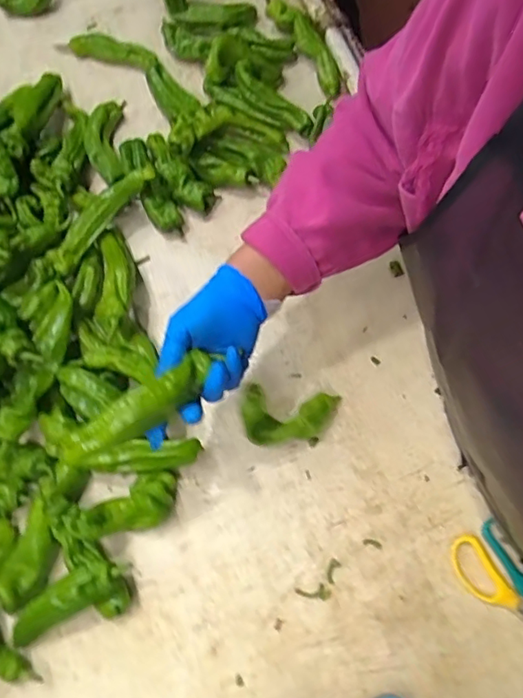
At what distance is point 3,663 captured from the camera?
22.13 inches

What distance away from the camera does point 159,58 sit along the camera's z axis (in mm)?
787

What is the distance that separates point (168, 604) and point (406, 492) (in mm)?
281

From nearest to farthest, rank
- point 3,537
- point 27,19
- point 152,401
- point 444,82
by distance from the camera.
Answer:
point 444,82
point 152,401
point 3,537
point 27,19

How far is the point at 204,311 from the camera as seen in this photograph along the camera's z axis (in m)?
0.49

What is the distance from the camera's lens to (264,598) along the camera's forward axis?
57.5 cm

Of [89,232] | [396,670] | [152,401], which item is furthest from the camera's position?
[89,232]

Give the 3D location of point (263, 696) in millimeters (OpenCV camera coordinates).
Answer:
(2, 348, 547)

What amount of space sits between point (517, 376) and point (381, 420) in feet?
1.05

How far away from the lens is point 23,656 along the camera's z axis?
57.3cm

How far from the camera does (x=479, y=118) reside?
0.965ft

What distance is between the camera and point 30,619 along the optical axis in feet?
1.77

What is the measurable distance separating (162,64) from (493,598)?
79.3 cm

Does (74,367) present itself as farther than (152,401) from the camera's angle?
Yes

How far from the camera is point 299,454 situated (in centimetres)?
62.0

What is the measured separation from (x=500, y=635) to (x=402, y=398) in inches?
10.06

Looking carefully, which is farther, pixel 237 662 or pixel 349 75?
pixel 349 75

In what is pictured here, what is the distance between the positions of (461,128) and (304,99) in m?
0.47

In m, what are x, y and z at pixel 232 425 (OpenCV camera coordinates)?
(-0.034, 0.088, 0.629)

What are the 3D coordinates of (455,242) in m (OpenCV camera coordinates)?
(0.121, -0.066, 0.340)

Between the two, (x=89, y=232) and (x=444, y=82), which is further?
(x=89, y=232)

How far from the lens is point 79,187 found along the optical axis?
0.72 meters

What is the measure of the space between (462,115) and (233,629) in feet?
1.70
